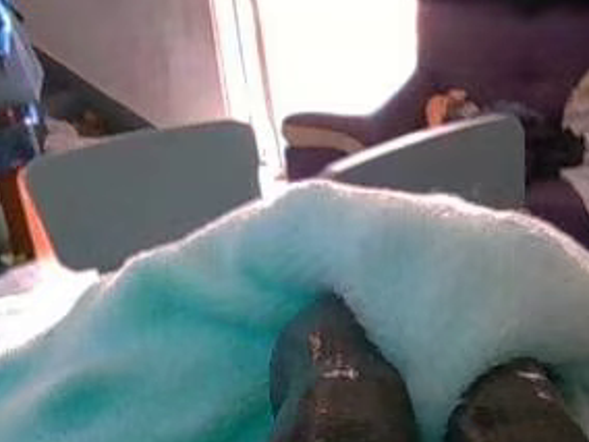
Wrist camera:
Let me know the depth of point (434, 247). 8.8cm
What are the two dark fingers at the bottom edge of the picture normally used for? Gripping and holding objects
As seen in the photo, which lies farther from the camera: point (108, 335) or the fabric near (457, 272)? Point (108, 335)
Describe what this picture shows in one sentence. Two dark gripper fingers touch a fuzzy teal cloth, with two grey rounded panels behind it and a bright white area and dark purple surfaces in the background.
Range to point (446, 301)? 8.2cm
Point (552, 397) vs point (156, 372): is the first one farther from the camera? Nope
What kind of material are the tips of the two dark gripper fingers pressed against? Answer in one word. Fabric
